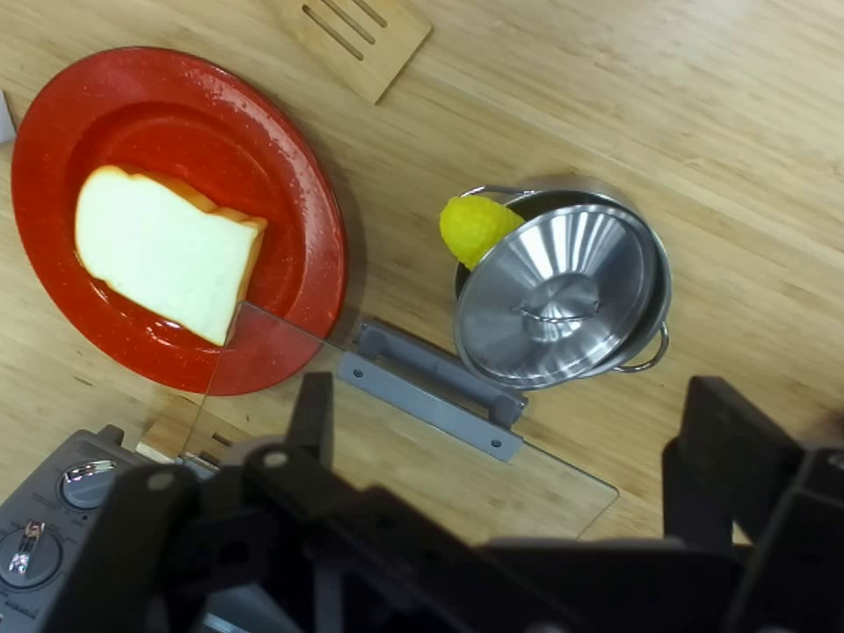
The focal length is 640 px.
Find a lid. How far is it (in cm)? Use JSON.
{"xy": [558, 288], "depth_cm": 35.0}
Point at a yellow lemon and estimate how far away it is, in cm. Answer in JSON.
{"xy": [476, 221], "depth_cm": 32.9}
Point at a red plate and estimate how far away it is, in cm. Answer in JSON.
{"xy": [144, 108], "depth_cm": 44.0}
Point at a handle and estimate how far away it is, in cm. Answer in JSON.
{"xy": [649, 366], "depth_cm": 44.4}
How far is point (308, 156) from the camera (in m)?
0.414
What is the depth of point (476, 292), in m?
0.343
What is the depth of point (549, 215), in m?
0.326
